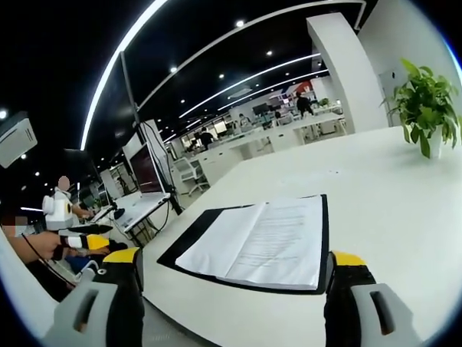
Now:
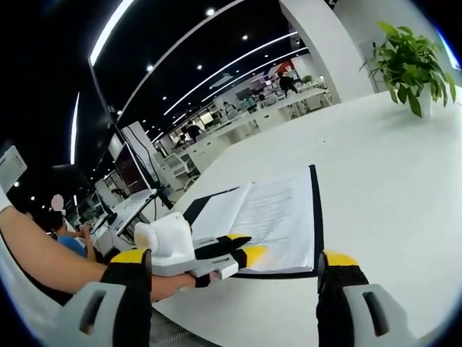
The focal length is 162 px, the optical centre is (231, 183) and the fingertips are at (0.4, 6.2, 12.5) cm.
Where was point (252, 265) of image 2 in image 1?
[262, 278]
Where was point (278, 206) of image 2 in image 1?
[290, 228]
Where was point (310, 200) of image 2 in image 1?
[320, 228]
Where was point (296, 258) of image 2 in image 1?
[304, 276]
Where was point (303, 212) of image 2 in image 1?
[312, 237]
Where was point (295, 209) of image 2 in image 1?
[305, 234]
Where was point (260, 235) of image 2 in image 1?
[272, 252]
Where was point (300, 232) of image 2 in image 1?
[309, 254]
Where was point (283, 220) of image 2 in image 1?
[294, 242]
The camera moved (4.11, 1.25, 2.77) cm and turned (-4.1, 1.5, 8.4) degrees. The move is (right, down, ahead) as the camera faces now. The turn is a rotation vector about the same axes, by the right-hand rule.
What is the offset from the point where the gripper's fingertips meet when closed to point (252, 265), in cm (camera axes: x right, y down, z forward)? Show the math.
In image 1: (262, 278)
Lens distortion: too large to triangulate
Depth ≈ 23.9 cm
Right of the camera ≈ 3.3 cm
Down from the camera ≈ 13.4 cm
From the fingertips = (right, down, depth) - fingertips = (3.3, 13.4, 23.9) - (0.4, 6.2, 12.5) = (2.9, 7.2, 11.4) cm
Would the fingertips close on that exact spot? no
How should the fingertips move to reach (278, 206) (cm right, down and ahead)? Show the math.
In image 1: (290, 228)
Lens distortion: too large to triangulate
Depth ≈ 33.8 cm
Right of the camera ≈ 10.1 cm
Down from the camera ≈ 4.9 cm
From the fingertips = (right, down, depth) - fingertips = (10.1, 4.9, 33.8) - (0.4, 6.2, 12.5) = (9.7, -1.3, 21.3) cm
Would the fingertips close on that exact spot? no
